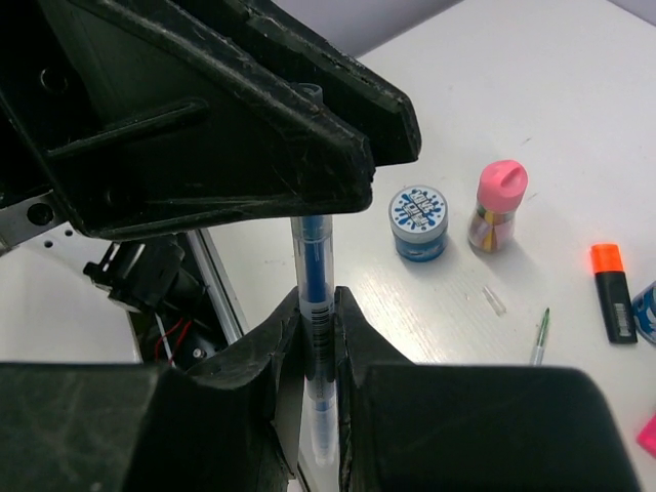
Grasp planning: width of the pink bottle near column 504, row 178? About 3.7 cm.
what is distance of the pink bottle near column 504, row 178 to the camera About 36.0 cm.
